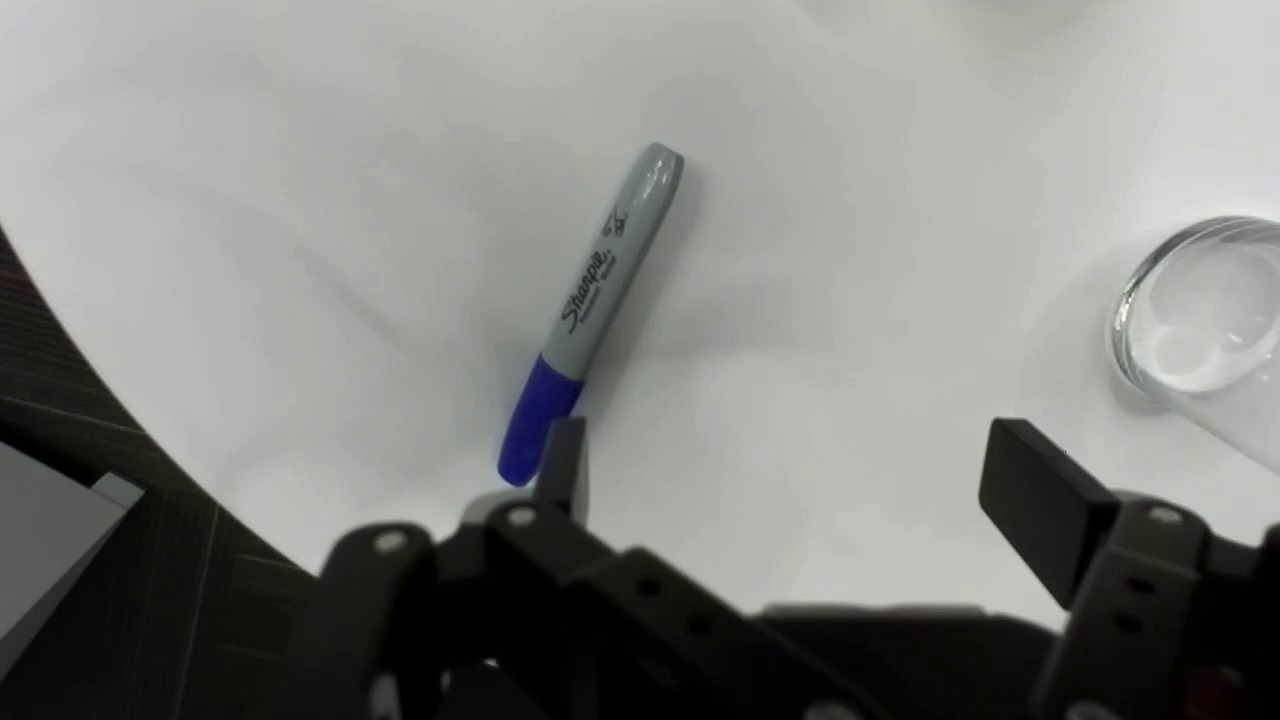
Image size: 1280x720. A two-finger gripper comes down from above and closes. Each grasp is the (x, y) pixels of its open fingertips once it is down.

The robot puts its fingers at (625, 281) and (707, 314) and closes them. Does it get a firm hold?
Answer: No

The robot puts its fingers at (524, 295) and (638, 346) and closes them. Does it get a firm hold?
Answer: Yes

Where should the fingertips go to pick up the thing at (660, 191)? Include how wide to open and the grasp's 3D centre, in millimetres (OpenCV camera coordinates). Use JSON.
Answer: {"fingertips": [[549, 291], [629, 321]], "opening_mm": 32, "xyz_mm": [-21, -21, 276]}

